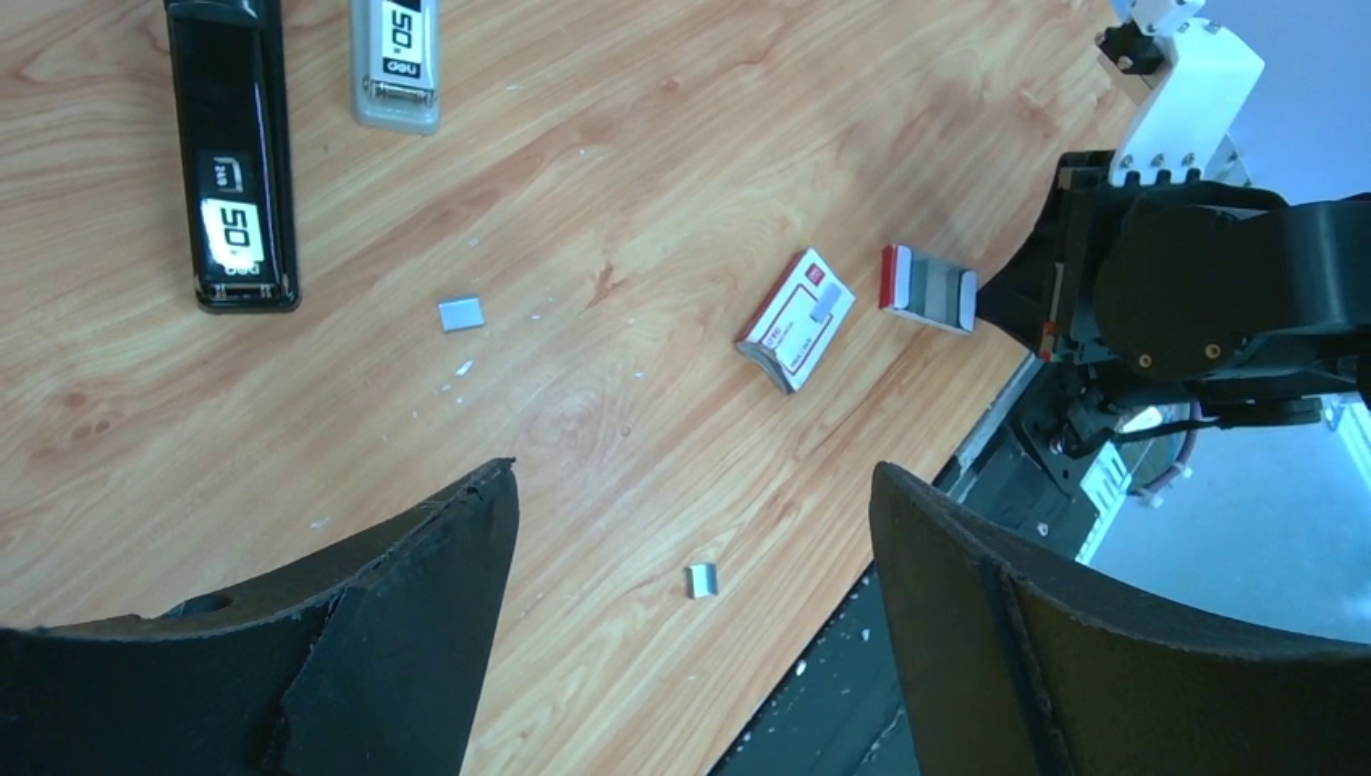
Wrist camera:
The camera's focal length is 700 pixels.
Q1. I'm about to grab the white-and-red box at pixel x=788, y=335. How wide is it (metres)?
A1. 0.042 metres

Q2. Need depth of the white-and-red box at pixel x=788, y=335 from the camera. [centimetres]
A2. 35.4 centimetres

